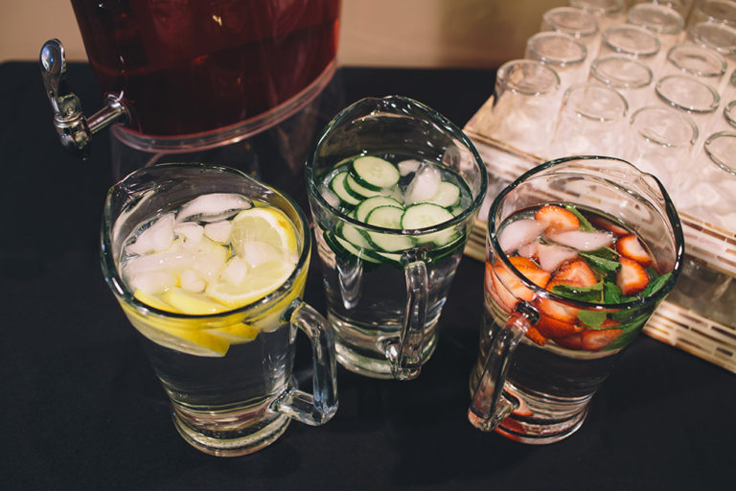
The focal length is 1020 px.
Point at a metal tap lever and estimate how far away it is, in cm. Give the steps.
Position in the image: (72, 105)
Opposite edges: (41, 48), (88, 152)
Apparent size = sqrt((88 - 41)^2 + (152 - 48)^2) = 114 px
Physical size: about 8.4 cm
Distance from the camera = focal length * physical size / apparent size = 1020 * 8.4 / 114 = 75.2 cm
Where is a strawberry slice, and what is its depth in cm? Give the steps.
Position in the image: (512, 282)
Opposite edges: (487, 289), (549, 273)
Apparent size = sqrt((549 - 487)^2 + (289 - 273)^2) = 64 px
Physical size: about 4.5 cm
Distance from the camera = focal length * physical size / apparent size = 1020 * 4.5 / 64 = 71.7 cm
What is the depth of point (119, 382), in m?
0.810
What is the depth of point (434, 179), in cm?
79.7
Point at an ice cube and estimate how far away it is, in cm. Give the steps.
Position in the image: (213, 207)
Opposite edges: (176, 215), (249, 200)
Apparent size = sqrt((249 - 176)^2 + (215 - 200)^2) = 75 px
Physical size: about 5.6 cm
Distance from the camera = focal length * physical size / apparent size = 1020 * 5.6 / 75 = 76.2 cm
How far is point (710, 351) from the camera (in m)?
0.834
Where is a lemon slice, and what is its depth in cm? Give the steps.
Position in the image: (178, 334)
Opposite edges: (123, 310), (226, 350)
Apparent size = sqrt((226 - 123)^2 + (350 - 310)^2) = 110 px
Physical size: about 7.4 cm
Distance from the camera = focal length * physical size / apparent size = 1020 * 7.4 / 110 = 68.6 cm
